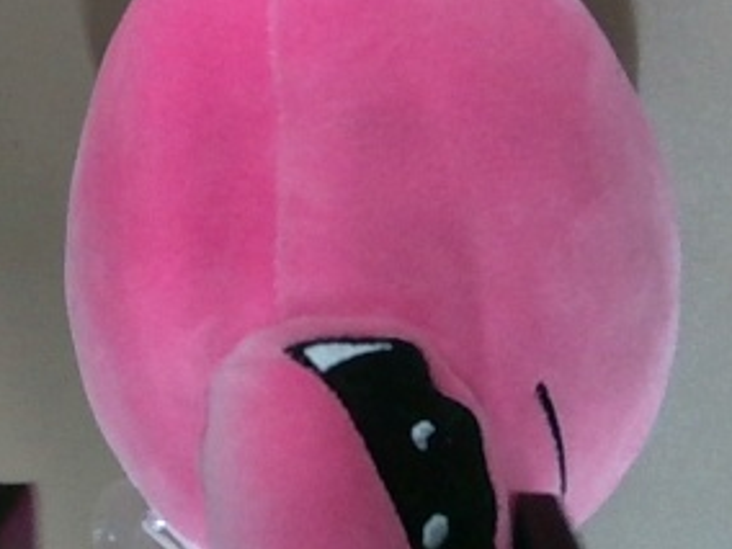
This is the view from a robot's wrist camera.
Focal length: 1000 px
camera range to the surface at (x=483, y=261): 6.9 inches
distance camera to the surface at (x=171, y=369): 7.0 inches
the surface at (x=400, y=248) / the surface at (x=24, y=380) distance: 9.6 inches
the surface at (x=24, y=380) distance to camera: 14.5 inches
